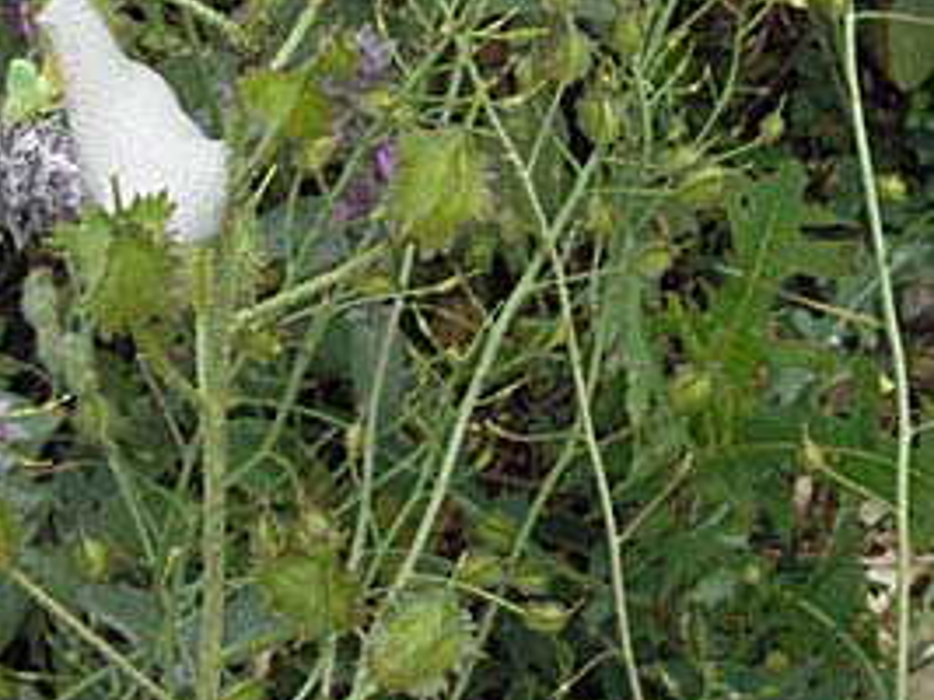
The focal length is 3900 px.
Q: Quick check: the serrated leaf at pixel (767, 267) wider than 3 centimetres?
A: nope
Q: Depth of the serrated leaf at pixel (767, 267) from the viewer? Use centimetres. Round it. Say it as you would aloud.
A: forty-eight centimetres
Q: What's the depth to the spiky seed pod at pixel (421, 642)? Use centimetres. Round it. Say it as you would aloud.
A: thirty-five centimetres
